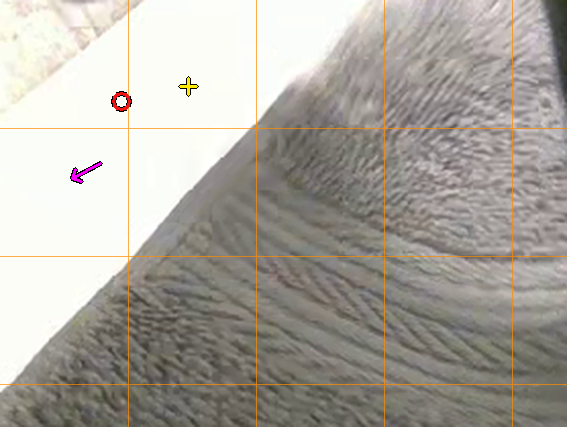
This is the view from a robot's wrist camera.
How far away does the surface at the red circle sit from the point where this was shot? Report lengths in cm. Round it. 43
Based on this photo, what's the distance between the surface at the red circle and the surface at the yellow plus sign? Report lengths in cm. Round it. 5
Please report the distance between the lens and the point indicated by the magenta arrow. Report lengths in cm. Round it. 38
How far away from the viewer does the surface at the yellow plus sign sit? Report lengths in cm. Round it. 39
